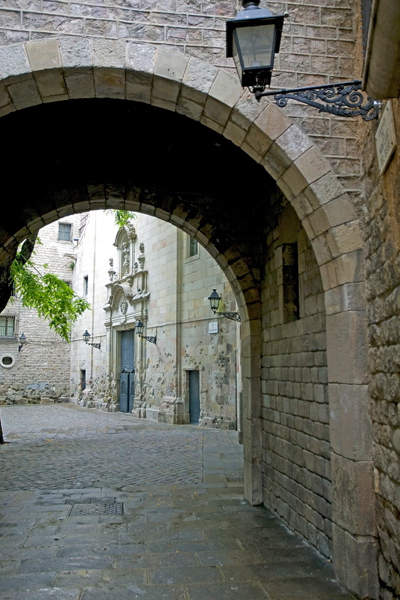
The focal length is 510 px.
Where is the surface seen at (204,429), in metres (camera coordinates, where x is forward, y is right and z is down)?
(11.96, 0.11, 3.04)

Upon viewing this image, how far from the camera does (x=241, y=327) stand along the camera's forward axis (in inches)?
247

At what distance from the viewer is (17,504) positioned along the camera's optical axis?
5.36 metres

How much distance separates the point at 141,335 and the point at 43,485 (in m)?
9.48

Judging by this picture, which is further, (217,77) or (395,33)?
(217,77)

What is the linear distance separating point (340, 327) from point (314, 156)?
1.21 metres

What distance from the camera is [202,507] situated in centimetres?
524

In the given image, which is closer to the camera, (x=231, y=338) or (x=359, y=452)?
(x=359, y=452)

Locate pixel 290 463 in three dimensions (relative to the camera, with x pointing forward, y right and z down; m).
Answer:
(4.68, 0.83, 1.50)

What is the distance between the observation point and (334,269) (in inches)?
139

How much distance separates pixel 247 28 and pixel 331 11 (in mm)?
1440

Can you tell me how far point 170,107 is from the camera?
396 centimetres

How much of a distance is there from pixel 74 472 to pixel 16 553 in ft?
10.5

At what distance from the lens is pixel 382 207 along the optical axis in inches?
122

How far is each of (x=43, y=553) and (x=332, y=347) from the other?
2.70 m

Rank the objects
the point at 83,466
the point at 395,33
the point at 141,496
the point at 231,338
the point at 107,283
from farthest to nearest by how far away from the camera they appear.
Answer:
the point at 107,283
the point at 231,338
the point at 83,466
the point at 141,496
the point at 395,33

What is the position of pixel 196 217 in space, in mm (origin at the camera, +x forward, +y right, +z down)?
(6310, -43, -1011)

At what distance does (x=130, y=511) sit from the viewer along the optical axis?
5.10 metres

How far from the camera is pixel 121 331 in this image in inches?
717

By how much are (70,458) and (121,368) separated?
9800 millimetres

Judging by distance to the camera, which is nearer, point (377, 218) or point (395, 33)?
point (395, 33)

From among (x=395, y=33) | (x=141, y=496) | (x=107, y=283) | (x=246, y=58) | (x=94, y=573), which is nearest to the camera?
(x=395, y=33)

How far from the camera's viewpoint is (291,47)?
150 inches
